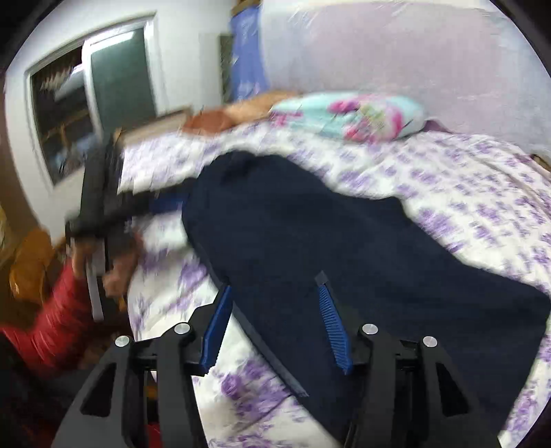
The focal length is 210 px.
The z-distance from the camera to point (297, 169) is 28.8 cm.
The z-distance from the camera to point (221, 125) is 66.9 cm.
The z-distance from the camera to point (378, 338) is 6.8 cm.
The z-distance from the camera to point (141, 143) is 75.3 cm.
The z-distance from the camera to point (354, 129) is 46.4 cm.
